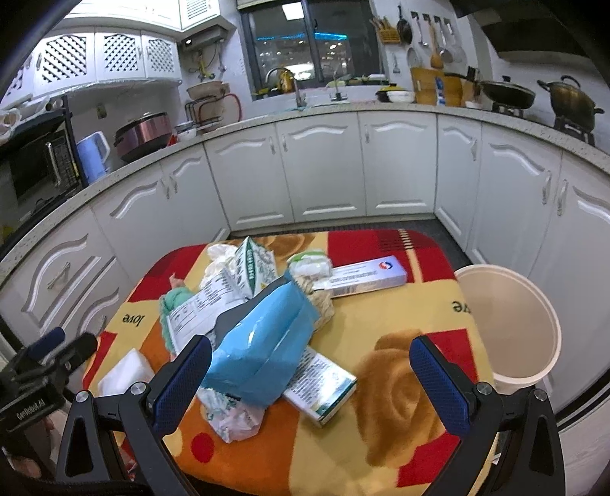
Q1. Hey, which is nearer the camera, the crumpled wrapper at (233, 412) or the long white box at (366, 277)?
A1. the crumpled wrapper

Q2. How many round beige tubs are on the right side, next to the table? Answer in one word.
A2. One

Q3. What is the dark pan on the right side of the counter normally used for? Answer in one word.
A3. Cooking

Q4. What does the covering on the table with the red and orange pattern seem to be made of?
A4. Fabric

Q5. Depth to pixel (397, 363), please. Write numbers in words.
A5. two hundred ten millimetres

